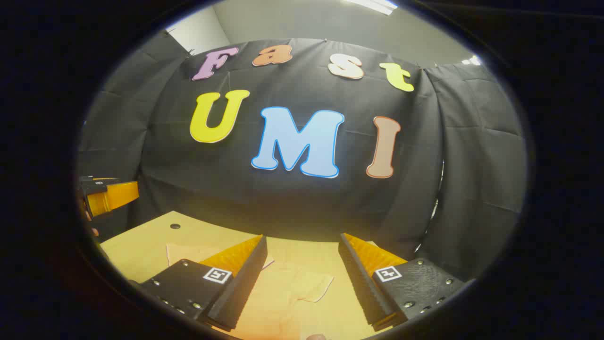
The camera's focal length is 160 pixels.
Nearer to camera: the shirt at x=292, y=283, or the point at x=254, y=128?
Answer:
shirt at x=292, y=283
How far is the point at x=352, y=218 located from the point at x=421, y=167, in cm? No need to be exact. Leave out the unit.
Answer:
46
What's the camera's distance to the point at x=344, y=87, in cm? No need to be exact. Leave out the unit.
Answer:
57
